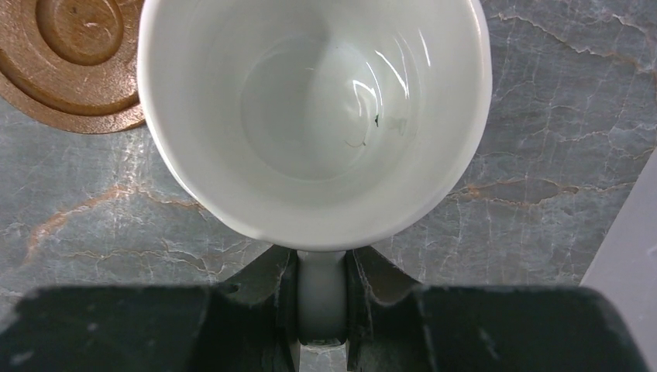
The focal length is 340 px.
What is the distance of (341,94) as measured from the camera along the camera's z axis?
0.128 meters

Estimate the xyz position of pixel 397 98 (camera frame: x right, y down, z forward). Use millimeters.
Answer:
(25, -31, 118)

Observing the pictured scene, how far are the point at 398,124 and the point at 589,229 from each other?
0.184m

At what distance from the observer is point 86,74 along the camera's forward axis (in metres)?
0.169

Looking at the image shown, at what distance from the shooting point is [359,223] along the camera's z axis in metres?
0.091

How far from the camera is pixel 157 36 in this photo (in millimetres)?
79

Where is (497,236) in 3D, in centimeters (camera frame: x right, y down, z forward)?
(11.0, 3.2, 21.4)

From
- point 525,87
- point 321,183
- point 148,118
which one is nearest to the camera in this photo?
point 148,118

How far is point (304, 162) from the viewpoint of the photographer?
0.424ft

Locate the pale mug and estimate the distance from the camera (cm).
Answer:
(310,116), 12.9 cm

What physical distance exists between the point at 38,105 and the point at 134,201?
2.60 inches

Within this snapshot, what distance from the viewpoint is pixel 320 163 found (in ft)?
0.429

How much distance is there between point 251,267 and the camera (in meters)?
0.091

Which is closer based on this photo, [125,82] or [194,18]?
[194,18]

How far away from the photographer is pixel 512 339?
0.031 metres

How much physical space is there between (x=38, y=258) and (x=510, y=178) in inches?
11.32

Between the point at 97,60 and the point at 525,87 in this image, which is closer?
the point at 97,60

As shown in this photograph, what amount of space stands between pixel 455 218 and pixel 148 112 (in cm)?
18.3
